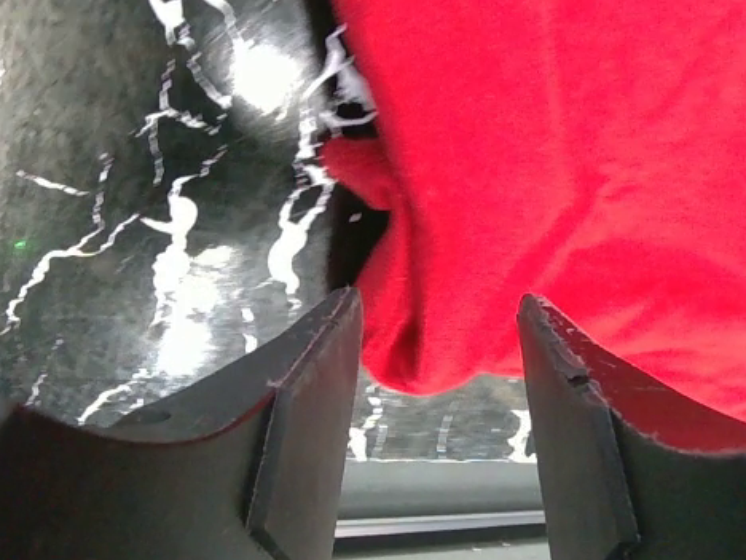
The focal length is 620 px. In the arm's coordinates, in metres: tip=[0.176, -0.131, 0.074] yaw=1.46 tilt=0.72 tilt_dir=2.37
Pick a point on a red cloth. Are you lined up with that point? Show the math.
Red cloth: at (660, 63)
Where the gripper would land, going straight down: (366, 247)
Gap right in the image ~ 0.126 m
Gap up in the image ~ 0.052 m
Image right, in the arm's axes = (cos(yaw), sin(yaw)) = (cos(1.46), sin(1.46)) = (0.111, 0.994)
Image up, in the arm's axes = (-sin(yaw), cos(yaw)) = (-0.994, 0.111)
Move = gap right * image right + gap up * image up = 0.126 * (0.111, 0.994) + 0.052 * (-0.994, 0.111) = (-0.038, 0.131) m
Target = tip + move = (0.176, -0.131) + (-0.038, 0.131) = (0.138, 0.000) m
Length of the move = sqrt((-0.038)**2 + 0.131**2) = 0.136 m
Lined up (within 0.02 m)? 0.136 >= 0.02, so no
